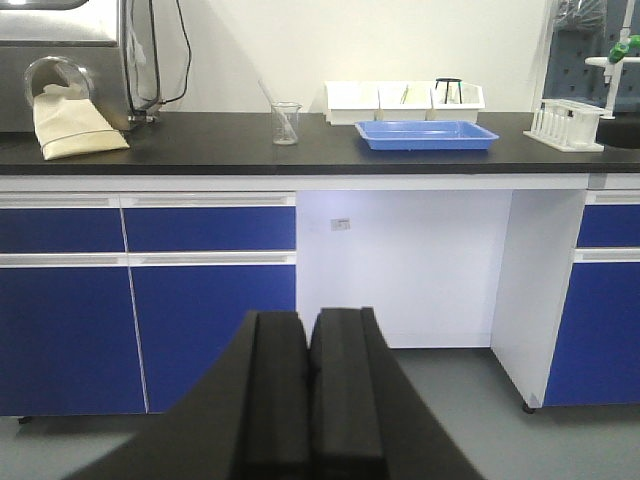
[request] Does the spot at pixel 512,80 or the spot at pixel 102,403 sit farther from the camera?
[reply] the spot at pixel 512,80
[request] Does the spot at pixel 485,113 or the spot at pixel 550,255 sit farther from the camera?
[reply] the spot at pixel 485,113
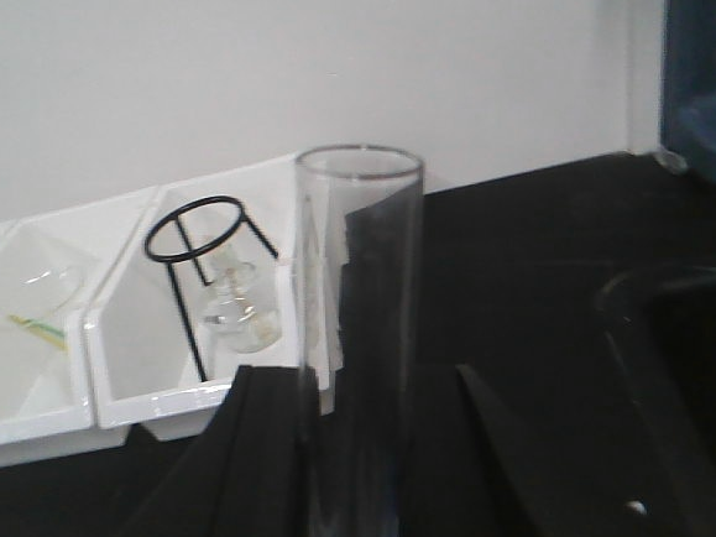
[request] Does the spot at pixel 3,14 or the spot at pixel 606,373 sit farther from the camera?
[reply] the spot at pixel 3,14
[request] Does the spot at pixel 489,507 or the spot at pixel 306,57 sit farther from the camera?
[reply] the spot at pixel 306,57
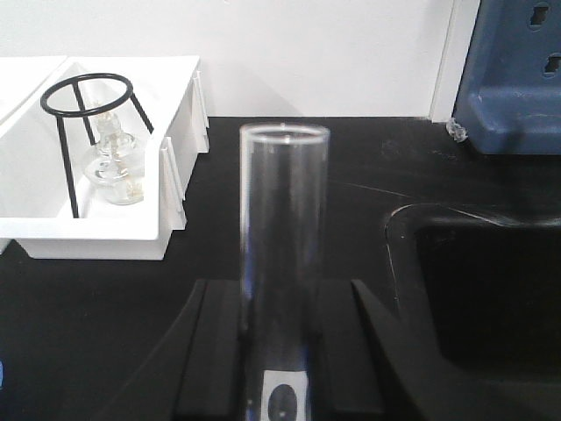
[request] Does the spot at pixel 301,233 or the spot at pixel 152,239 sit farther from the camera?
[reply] the spot at pixel 152,239
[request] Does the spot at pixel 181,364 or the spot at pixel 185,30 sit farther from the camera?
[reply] the spot at pixel 185,30
